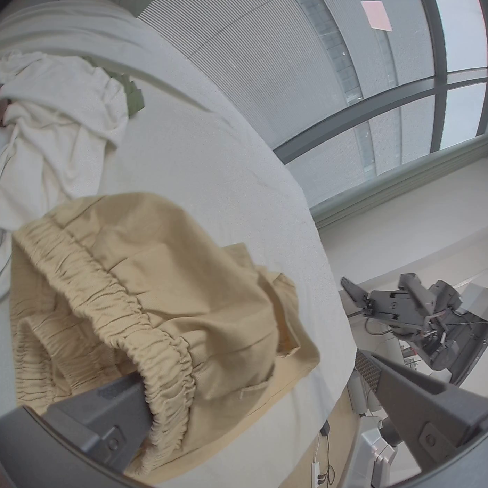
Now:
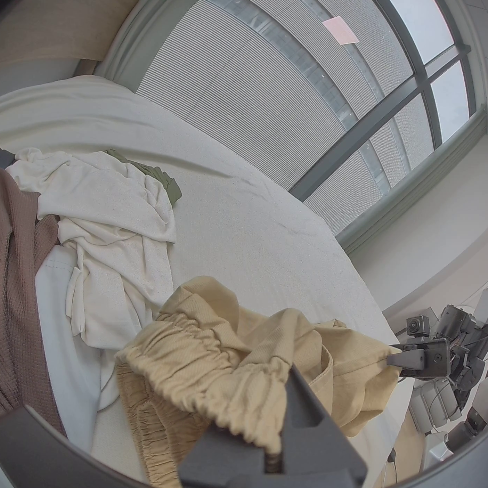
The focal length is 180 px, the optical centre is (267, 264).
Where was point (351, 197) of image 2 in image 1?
[334, 173]
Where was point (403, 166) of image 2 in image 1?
[394, 159]
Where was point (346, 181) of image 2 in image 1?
[334, 156]
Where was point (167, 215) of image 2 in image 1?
[118, 117]
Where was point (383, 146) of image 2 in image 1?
[381, 134]
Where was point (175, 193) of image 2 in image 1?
[137, 102]
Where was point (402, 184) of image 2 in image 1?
[388, 176]
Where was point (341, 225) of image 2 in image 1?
[317, 198]
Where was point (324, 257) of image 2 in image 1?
[290, 219]
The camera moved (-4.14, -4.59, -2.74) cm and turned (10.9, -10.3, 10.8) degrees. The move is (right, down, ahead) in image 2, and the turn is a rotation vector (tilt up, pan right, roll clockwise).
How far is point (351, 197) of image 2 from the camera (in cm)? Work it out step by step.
Same point in image 1: (334, 173)
Lens distortion: too large to triangulate
Estimated depth ≈ 157.3 cm
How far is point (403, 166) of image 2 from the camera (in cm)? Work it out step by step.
Same point in image 1: (394, 159)
Lens distortion: too large to triangulate
Estimated depth ≈ 138.6 cm
